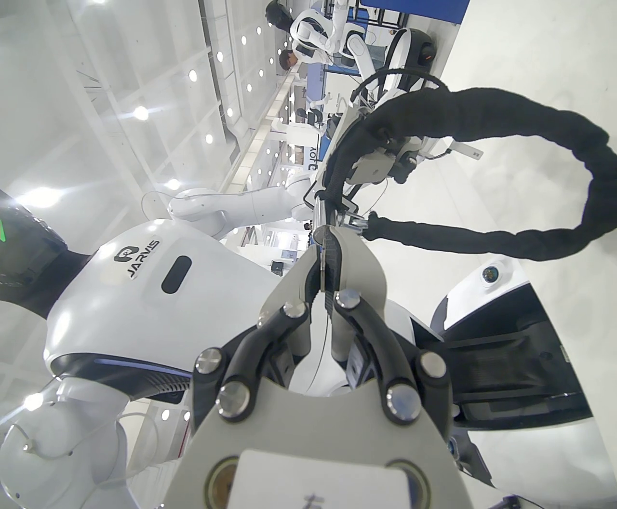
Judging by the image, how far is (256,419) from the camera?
56 mm

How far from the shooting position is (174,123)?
3.871 metres

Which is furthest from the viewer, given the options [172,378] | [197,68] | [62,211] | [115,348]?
[197,68]

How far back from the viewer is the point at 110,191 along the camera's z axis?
298.2 cm

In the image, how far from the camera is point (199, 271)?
415 millimetres

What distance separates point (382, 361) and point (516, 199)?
363 millimetres

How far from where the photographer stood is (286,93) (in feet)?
20.080

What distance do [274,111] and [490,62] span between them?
6.686 meters

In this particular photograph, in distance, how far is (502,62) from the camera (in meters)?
0.346

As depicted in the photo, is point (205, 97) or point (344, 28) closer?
point (344, 28)

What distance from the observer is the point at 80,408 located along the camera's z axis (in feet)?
0.951

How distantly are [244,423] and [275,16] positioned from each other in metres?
3.177

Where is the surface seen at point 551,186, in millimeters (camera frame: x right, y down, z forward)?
(283, -68, 252)

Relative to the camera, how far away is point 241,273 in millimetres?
467

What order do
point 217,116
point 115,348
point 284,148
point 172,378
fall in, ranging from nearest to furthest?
1. point 115,348
2. point 172,378
3. point 217,116
4. point 284,148

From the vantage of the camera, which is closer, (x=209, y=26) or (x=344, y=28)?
(x=344, y=28)

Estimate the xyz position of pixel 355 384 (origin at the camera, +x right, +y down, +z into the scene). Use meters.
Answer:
(0.017, 0.051, 0.082)

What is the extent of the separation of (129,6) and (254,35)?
3369 millimetres

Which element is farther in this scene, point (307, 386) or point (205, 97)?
point (205, 97)

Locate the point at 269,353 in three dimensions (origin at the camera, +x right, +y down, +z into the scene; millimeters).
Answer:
(-13, 36, 75)

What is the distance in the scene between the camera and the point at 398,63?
214.1cm

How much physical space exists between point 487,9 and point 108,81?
4046 mm

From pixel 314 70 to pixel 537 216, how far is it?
4.613 meters
